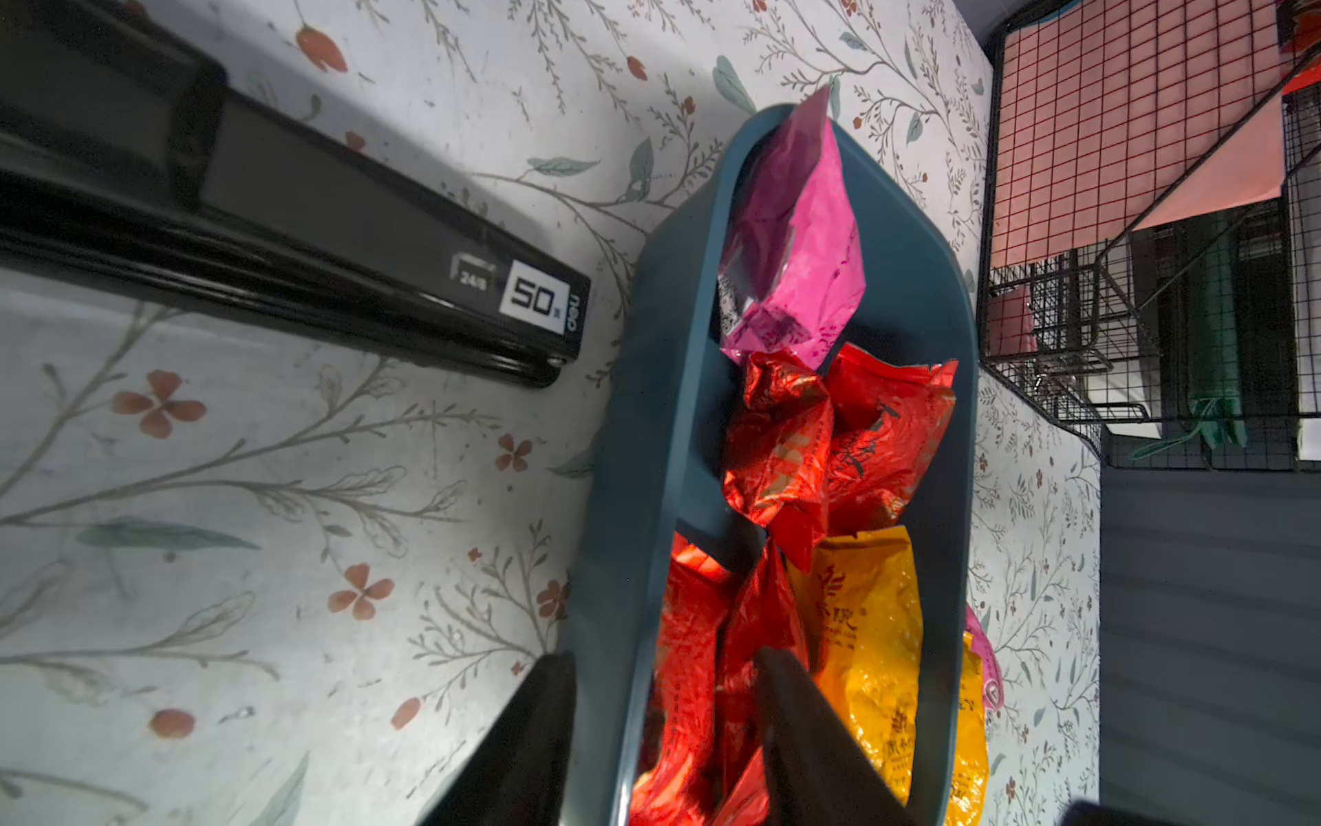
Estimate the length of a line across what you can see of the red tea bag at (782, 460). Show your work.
Actual size: about 3.7 cm
Edges: (724, 456), (825, 463)
Size in pixels = sqrt((825 - 724)^2 + (463 - 456)^2) = 101 px
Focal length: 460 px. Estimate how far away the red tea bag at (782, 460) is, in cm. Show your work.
Distance = focal length * actual size / size in pixels = 460 * 3.7 / 101 = 16.9 cm
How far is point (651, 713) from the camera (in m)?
0.133
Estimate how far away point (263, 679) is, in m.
0.116
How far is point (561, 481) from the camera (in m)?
0.163
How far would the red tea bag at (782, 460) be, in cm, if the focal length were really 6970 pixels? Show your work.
Distance = focal length * actual size / size in pixels = 6970 * 3.7 / 101 = 255.3 cm
